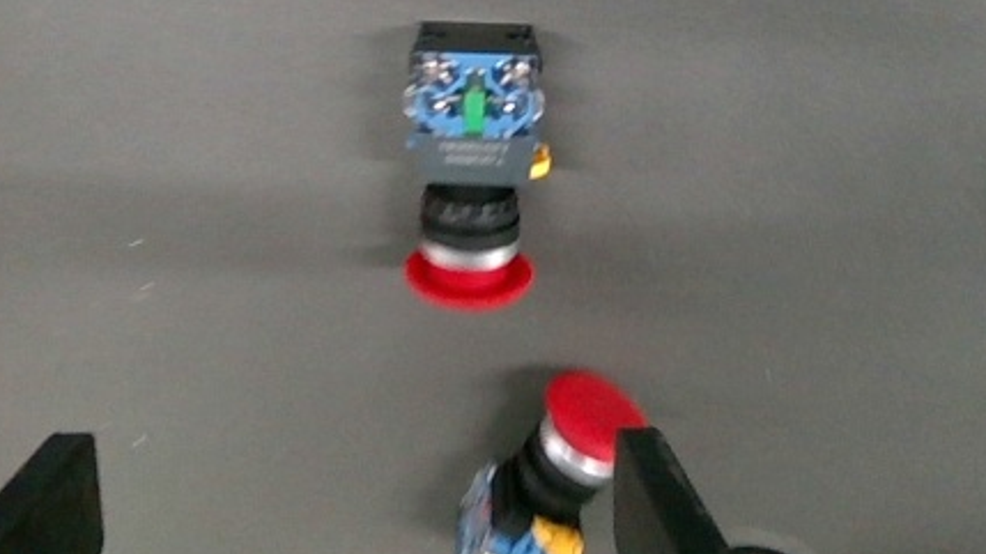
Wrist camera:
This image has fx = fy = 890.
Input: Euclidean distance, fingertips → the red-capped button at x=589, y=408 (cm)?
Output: ~14.8 cm
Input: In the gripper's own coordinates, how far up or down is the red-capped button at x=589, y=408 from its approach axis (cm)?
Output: 3.3 cm down
